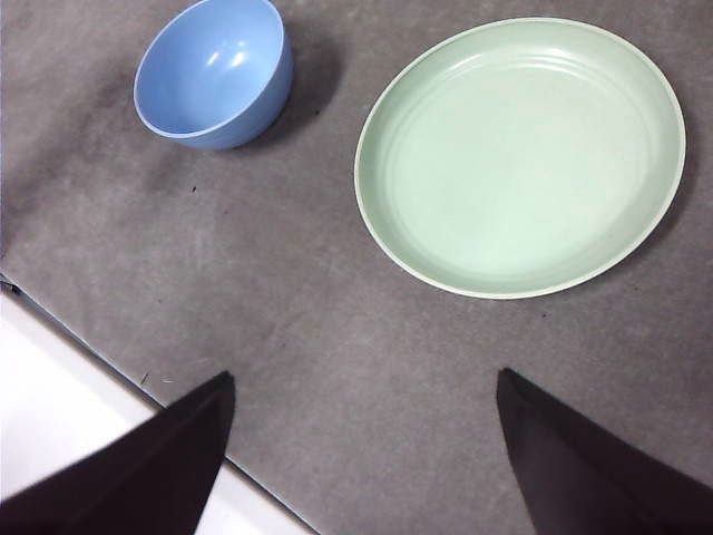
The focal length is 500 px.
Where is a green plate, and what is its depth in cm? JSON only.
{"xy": [520, 153], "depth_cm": 33.8}
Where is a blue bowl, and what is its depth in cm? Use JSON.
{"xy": [214, 75], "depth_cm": 45.3}
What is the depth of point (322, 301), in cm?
35.1
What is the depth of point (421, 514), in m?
0.286
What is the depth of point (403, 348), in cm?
32.2
